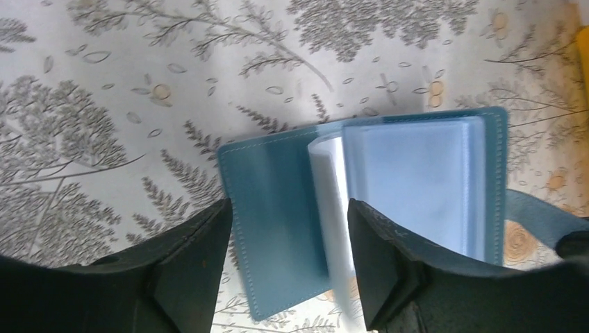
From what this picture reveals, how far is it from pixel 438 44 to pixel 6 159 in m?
0.242

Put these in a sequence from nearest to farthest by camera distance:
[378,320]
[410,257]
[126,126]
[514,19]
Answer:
[410,257]
[378,320]
[126,126]
[514,19]

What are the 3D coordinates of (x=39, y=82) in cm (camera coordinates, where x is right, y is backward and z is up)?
(-12.0, -13.8, 4.1)

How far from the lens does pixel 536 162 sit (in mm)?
223

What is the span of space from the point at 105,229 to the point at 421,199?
0.560 ft

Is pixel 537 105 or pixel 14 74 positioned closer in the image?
pixel 14 74

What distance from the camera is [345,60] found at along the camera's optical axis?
0.171m

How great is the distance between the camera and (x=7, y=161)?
0.463ft

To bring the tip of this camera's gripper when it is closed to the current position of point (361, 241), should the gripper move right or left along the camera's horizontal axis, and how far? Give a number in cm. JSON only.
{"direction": "right", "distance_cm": 3.0}

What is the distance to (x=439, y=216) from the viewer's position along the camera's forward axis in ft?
0.529

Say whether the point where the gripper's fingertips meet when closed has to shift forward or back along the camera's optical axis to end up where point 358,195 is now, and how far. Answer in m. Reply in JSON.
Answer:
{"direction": "forward", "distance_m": 0.021}

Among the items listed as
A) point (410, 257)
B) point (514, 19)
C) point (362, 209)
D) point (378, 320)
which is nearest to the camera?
point (410, 257)

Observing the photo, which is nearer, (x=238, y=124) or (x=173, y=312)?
(x=173, y=312)

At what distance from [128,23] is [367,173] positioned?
14.2 centimetres

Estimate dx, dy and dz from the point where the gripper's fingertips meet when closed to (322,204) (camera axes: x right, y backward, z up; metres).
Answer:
(0.018, -0.027, -0.002)

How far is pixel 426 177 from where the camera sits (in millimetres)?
157

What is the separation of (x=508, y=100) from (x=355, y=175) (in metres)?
0.131

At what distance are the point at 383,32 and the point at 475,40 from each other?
6.6 cm

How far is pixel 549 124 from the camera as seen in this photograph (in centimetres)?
21.9

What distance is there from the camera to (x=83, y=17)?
137mm

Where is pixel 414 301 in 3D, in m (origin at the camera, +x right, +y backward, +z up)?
(0.029, -0.072, -0.032)

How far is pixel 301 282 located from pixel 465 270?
0.459ft

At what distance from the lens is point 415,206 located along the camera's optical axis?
6.44 inches

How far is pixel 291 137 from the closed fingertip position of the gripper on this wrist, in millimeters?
42

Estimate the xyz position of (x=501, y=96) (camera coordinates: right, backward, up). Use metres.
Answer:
(0.142, -0.203, 0.050)

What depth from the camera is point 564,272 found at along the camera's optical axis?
3.6 cm
